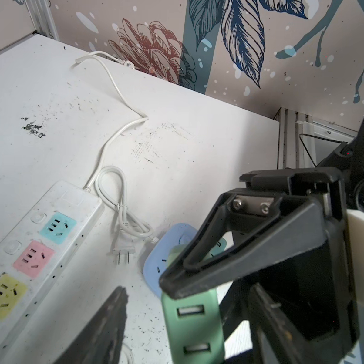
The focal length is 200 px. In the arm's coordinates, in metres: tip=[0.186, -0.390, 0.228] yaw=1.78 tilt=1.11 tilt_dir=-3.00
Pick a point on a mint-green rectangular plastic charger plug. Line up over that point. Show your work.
Mint-green rectangular plastic charger plug: at (193, 331)
Where the gripper would land: (185, 296)
Gap right in the image ≈ 0.005 m
Gap up in the image ≈ -0.012 m
Image right, in the arm's axes = (cos(yaw), sin(yaw)) = (cos(1.78), sin(1.78)) = (-0.208, 0.978)
Image up, in the arm's axes = (-sin(yaw), cos(yaw)) = (-0.978, -0.208)
Move = gap right * image right + gap up * image up = 0.005 * (-0.208, 0.978) + (-0.012) * (-0.978, -0.208) = (0.011, 0.007) m
Goal = tip + move = (0.186, -0.390) + (0.011, 0.007) = (0.197, -0.383) m
Distance to move = sqrt(0.011^2 + 0.007^2) = 0.013 m
Lined up before the move (within 0.02 m)? 0.013 < 0.02, so yes
